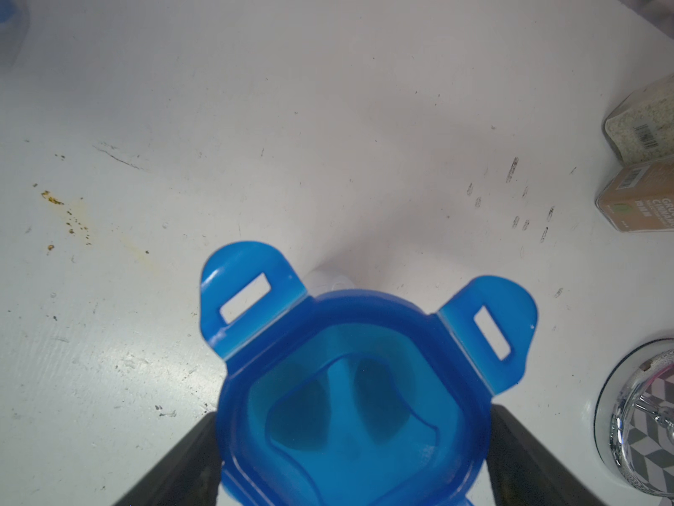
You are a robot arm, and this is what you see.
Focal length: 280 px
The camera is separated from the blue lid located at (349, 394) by three inches.
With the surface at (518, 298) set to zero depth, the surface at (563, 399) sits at seven inches.
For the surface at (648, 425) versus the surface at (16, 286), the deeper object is the surface at (648, 425).
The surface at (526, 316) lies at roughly three inches from the camera.
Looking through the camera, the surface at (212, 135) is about nine inches away.
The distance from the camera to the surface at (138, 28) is eight inches.
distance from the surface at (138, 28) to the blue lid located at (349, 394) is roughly eleven inches
